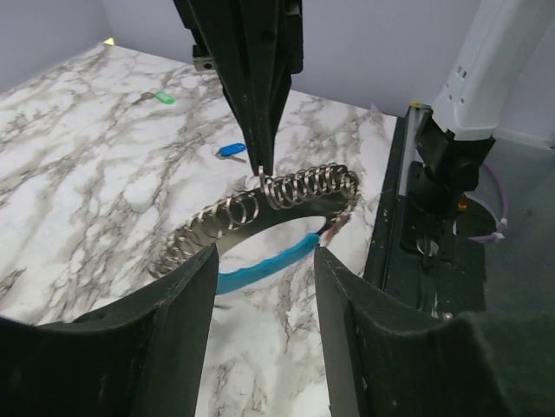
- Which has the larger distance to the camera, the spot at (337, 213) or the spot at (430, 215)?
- The spot at (430, 215)
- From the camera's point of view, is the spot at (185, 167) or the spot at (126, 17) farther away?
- The spot at (126, 17)
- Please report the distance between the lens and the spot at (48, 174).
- 49.9 cm
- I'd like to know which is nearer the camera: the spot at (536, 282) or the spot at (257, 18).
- The spot at (257, 18)
